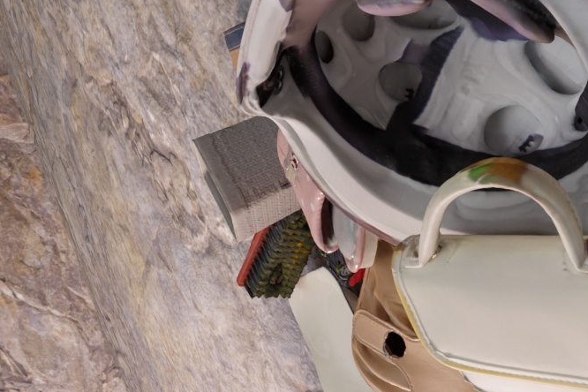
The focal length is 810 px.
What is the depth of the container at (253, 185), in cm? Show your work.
Endpoints: (232, 124), (267, 226)
True size ≈ 10.5 cm
Size in the image = √((267 − 232)² + (226 − 124)²) = 108 px
Depth = focal length × true size ÷ size in the image = 810 × 10.5 ÷ 108 = 78.8 cm
